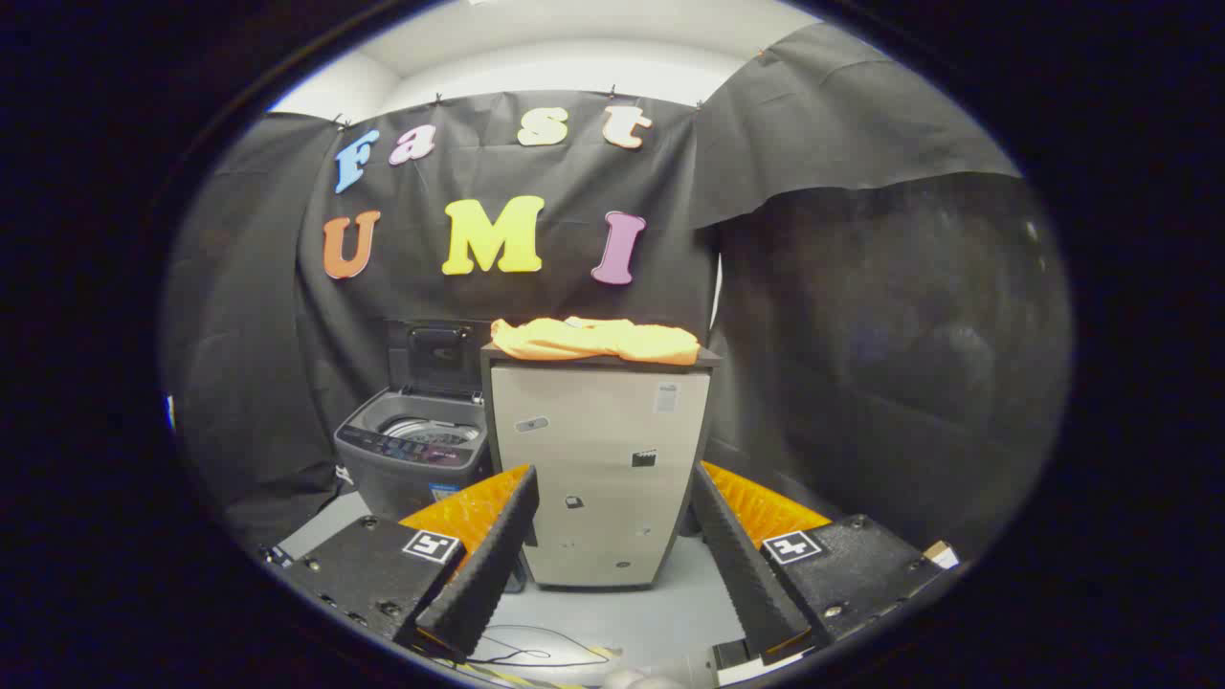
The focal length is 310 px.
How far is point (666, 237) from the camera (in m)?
1.023
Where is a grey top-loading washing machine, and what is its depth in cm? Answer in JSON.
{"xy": [412, 450], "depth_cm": 46.8}
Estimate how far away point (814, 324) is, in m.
0.620
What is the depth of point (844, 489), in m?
0.518
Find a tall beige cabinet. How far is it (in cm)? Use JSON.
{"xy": [597, 458], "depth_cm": 50.8}
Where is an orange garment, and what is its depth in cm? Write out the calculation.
Pixel: (596, 340)
Endpoints: (491, 337), (700, 344)
Size in pixels = √((700 - 491)² + (344 - 337)²) = 209 px
Real size ≈ 34.3 cm
Distance from the camera = focal length × real size / size in pixels = 310 × 34.3 / 209 = 50.9 cm
